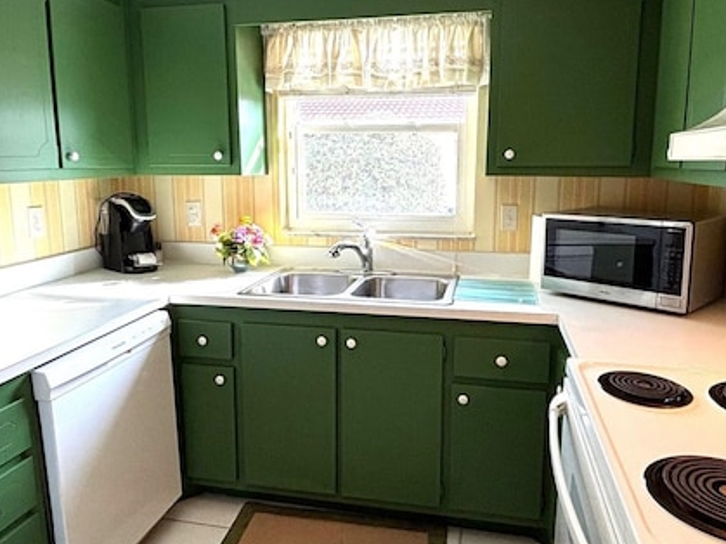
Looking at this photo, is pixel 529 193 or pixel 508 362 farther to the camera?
pixel 529 193

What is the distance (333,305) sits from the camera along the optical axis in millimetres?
2098

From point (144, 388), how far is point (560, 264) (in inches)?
61.2

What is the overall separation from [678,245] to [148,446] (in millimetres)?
1917

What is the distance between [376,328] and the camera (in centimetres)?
209

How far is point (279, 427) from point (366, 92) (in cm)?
146

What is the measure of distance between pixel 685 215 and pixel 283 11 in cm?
173

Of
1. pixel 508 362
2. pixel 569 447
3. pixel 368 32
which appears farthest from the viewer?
pixel 368 32

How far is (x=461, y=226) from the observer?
8.50 feet

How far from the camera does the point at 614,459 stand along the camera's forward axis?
3.19 feet

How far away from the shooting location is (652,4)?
1988mm

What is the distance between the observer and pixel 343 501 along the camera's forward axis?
2.28 meters

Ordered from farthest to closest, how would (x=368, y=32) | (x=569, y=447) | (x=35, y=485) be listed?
1. (x=368, y=32)
2. (x=35, y=485)
3. (x=569, y=447)

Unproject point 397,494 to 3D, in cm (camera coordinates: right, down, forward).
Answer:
(13, 83, 221)

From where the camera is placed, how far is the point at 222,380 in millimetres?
2261

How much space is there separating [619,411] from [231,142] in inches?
73.3

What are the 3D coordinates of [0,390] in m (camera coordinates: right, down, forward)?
(-0.92, 0.30, 1.49)

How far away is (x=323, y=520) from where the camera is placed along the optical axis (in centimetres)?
229

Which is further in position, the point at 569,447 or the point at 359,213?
the point at 359,213

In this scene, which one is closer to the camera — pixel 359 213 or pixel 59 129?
pixel 59 129

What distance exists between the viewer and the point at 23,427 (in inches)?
61.7

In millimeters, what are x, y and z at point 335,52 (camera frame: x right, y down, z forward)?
(-121, -961, 2512)

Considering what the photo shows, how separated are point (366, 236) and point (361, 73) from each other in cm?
71
